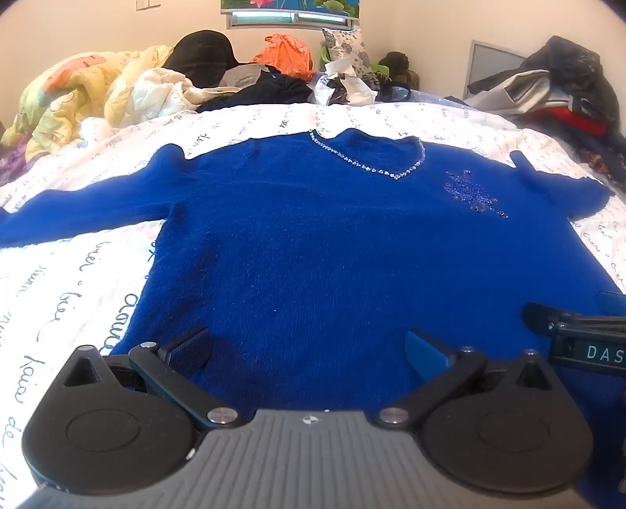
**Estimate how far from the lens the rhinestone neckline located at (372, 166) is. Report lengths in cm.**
Around 31.5 cm.

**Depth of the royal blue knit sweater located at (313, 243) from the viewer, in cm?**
It's about 20.1 cm away.

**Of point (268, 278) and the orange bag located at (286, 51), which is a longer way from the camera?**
Farther: the orange bag located at (286, 51)

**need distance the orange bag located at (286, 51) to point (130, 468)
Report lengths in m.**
1.622 m or so.

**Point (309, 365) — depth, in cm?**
It's 13.2 cm away.

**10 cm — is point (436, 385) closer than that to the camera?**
yes

